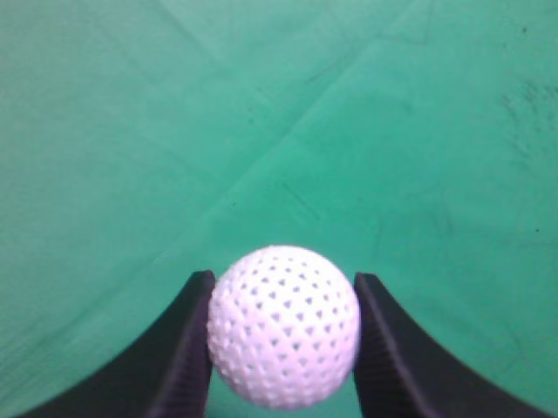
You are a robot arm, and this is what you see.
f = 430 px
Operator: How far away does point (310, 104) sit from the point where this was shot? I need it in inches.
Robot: approximately 9.0 inches
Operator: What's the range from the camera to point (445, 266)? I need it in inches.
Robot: approximately 10.2 inches
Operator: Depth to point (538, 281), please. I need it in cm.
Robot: approximately 27.8 centimetres
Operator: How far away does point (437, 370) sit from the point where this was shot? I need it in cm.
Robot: approximately 7.4 centimetres
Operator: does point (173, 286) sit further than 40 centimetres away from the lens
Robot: no
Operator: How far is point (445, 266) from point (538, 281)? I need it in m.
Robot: approximately 0.070 metres
